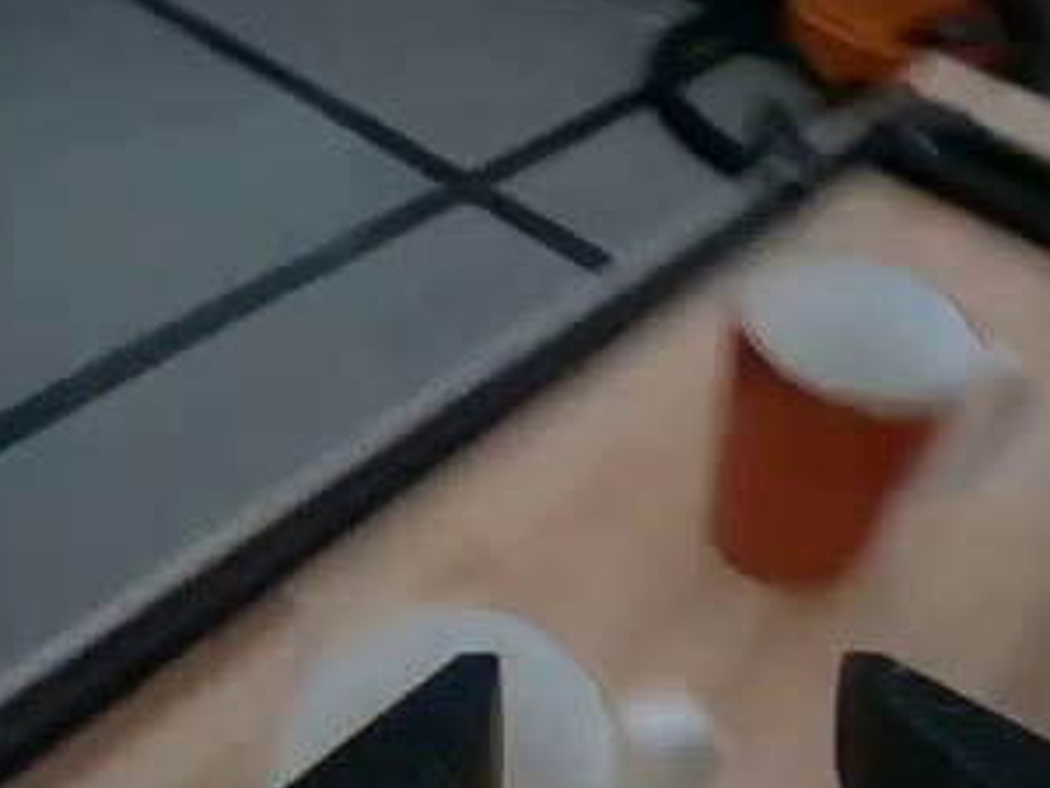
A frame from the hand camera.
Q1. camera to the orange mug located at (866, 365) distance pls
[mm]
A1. 420

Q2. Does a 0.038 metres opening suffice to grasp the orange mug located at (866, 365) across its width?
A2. no

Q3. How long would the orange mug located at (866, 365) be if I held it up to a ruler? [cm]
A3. 13.7

